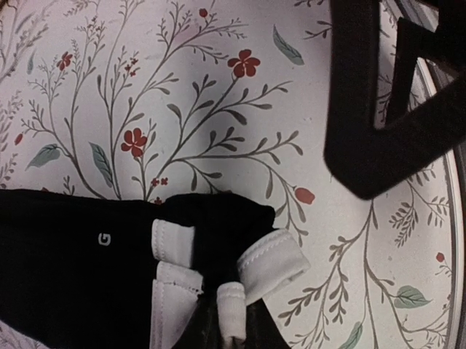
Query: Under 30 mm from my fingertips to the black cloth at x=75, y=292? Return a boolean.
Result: False
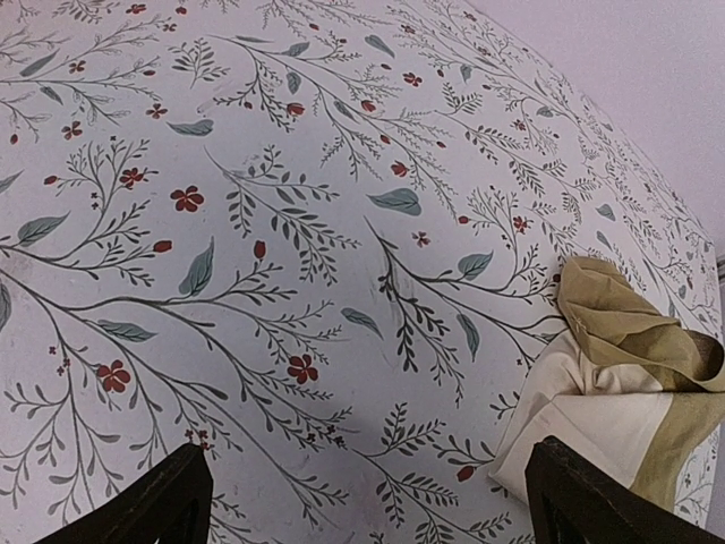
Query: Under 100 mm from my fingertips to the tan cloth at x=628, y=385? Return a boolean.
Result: False
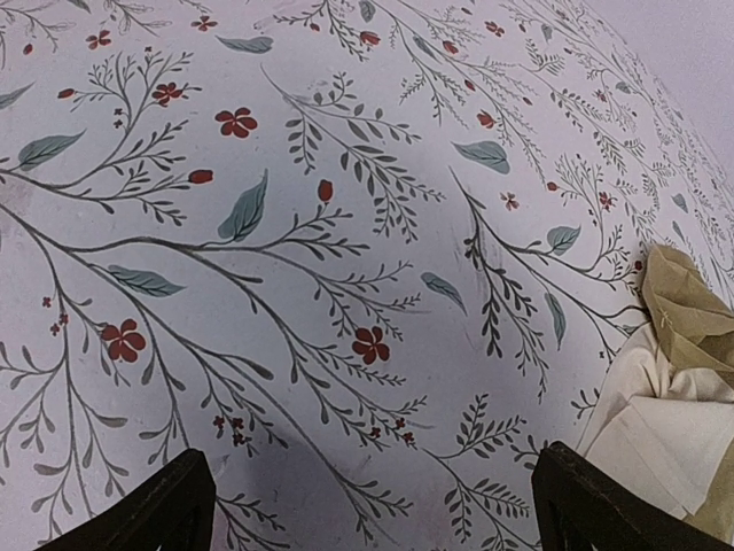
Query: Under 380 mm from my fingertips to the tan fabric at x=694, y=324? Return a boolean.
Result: True
